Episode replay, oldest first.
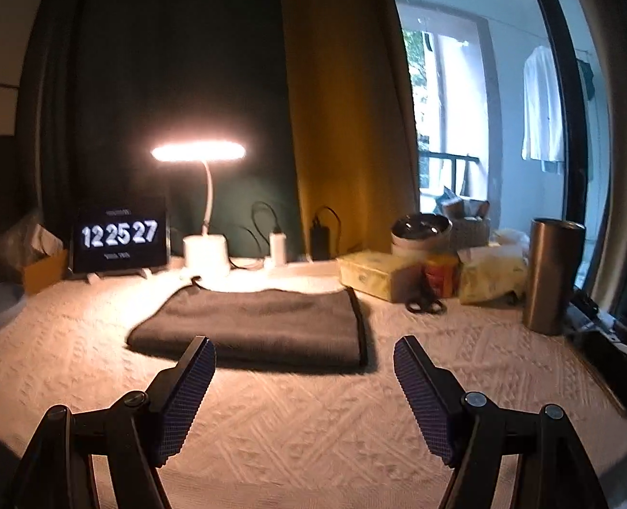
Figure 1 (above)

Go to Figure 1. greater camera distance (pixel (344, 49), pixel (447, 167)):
pixel (447, 167)
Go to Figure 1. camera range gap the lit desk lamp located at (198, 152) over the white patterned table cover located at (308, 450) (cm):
25.6
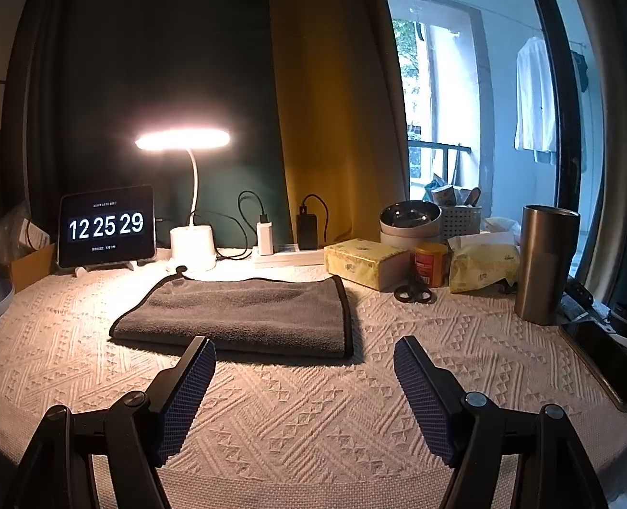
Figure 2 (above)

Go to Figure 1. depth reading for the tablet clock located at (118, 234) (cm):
56.5
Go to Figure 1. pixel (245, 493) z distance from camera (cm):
15.0
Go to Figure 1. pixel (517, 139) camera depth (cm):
175.4
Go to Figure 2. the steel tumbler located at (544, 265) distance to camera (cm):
29.0
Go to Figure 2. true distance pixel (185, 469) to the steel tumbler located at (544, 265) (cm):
43.0
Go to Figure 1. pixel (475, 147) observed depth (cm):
208.8
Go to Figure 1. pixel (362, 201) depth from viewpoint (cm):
60.8
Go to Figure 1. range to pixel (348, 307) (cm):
41.4
